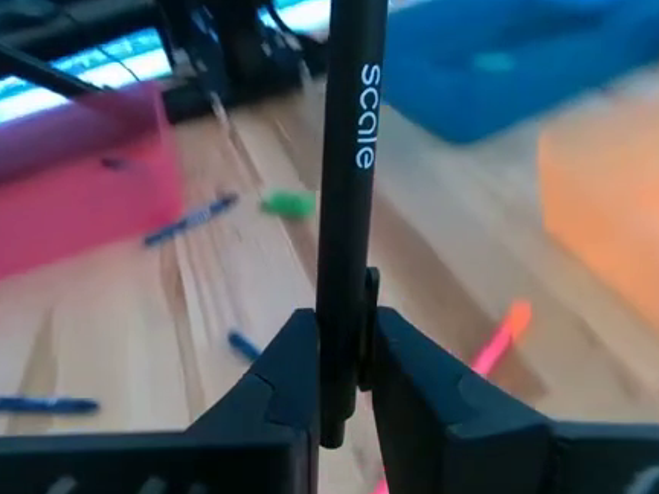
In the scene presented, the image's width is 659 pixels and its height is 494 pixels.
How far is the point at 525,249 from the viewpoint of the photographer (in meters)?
0.34

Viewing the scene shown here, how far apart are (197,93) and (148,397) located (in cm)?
39.0

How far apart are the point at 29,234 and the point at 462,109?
0.37 metres

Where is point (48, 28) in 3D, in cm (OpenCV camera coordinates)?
(-47.7, -37.1, 80.3)

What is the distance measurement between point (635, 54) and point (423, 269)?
31.4 cm

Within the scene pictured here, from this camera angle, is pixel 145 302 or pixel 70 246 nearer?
pixel 145 302

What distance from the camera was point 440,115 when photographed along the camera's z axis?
43.9 centimetres

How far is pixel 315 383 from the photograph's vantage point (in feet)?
0.24

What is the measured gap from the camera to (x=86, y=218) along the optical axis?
397mm

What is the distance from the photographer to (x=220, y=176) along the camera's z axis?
0.47m

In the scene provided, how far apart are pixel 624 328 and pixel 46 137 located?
547mm

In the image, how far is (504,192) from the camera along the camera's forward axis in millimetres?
386

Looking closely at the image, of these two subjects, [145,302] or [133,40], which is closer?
[145,302]

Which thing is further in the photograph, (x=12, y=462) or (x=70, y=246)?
(x=70, y=246)

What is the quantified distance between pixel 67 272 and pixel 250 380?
38.9 cm

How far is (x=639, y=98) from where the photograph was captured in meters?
0.45

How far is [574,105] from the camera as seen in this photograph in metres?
0.46

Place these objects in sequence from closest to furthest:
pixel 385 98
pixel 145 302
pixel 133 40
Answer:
pixel 145 302 < pixel 385 98 < pixel 133 40

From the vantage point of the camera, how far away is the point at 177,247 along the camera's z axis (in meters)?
0.40

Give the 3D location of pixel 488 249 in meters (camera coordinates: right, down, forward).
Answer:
(0.108, 0.001, 0.344)

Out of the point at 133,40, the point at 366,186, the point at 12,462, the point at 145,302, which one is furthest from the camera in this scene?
the point at 133,40

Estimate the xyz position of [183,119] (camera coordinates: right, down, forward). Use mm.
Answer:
(-172, -150, 570)

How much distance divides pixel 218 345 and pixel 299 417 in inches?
10.50
